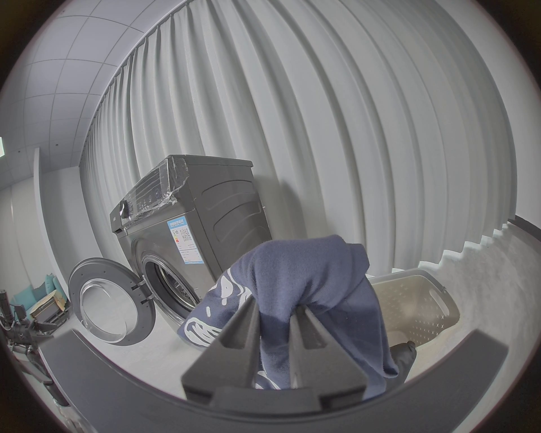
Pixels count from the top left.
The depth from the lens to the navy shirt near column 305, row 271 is 2.8 inches.
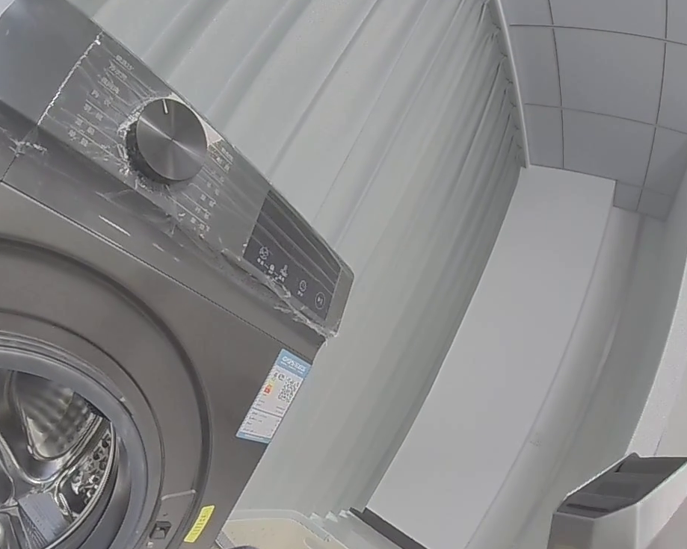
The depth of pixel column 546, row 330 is 98.8 inches.
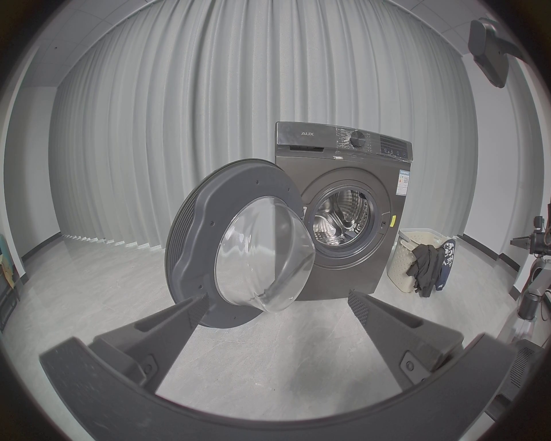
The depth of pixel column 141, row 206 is 41.4 inches.
